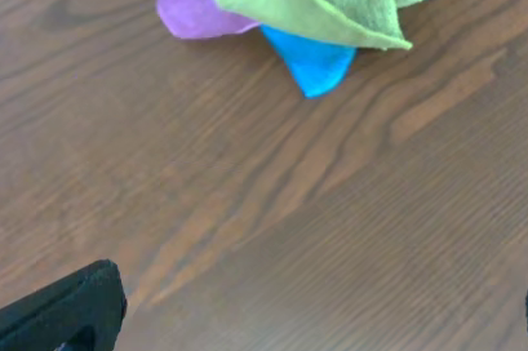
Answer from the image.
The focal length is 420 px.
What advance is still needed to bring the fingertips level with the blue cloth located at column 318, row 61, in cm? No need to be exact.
roughly 26 centimetres

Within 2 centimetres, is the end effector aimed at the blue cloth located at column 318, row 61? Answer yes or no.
yes

